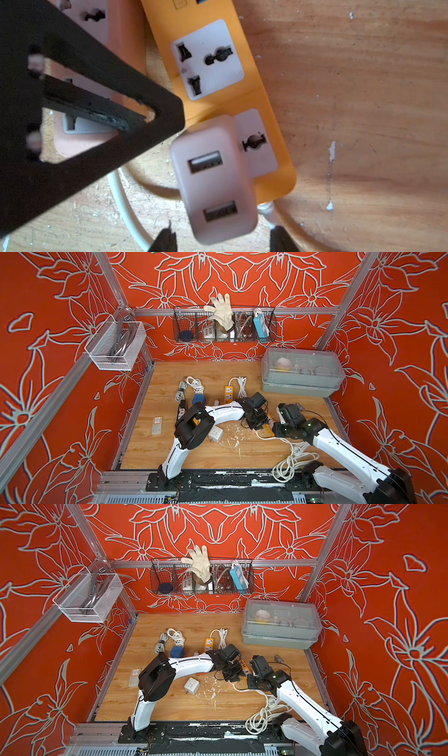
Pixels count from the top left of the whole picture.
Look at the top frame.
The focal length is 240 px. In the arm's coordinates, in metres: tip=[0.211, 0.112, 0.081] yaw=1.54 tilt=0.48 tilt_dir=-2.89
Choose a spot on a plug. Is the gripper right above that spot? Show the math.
Plug: pixel (215, 180)
Going straight down, the gripper lands at: (227, 226)
Error right in the picture ≈ -0.006 m
Error up in the picture ≈ 0.019 m
Picture right, in the arm's axes = (cos(yaw), sin(yaw)) = (cos(1.54), sin(1.54)) = (0.031, 1.000)
Picture up, in the arm's axes = (-sin(yaw), cos(yaw)) = (-1.000, 0.031)
Move = error right × picture right + error up × picture up = -0.006 × (0.031, 1.000) + 0.019 × (-1.000, 0.031) = (-0.019, -0.005) m
New position = tip + move = (0.211, 0.112) + (-0.019, -0.005) = (0.192, 0.107) m
Distance to move = √((-0.019)² + (-0.005)²) = 0.01965 m
Lined up (within 0.02 m)? 0.01965 < 0.02, so yes
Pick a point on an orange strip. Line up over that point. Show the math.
Orange strip: pixel (157, 17)
Going straight down, the gripper lands at: (227, 226)
Error right in the picture ≈ -0.045 m
Error up in the picture ≈ 0.097 m
Picture right, in the arm's axes = (cos(yaw), sin(yaw)) = (cos(1.54), sin(1.54)) = (0.031, 1.000)
Picture up, in the arm's axes = (-sin(yaw), cos(yaw)) = (-1.000, 0.031)
Move = error right × picture right + error up × picture up = -0.045 × (0.031, 1.000) + 0.097 × (-1.000, 0.031) = (-0.098, -0.042) m
New position = tip + move = (0.211, 0.112) + (-0.098, -0.042) = (0.113, 0.070) m
Distance to move = √((-0.098)² + (-0.042)²) = 0.107 m
Lined up to begin with (within 0.02 m)? 0.107 ≥ 0.02, so no
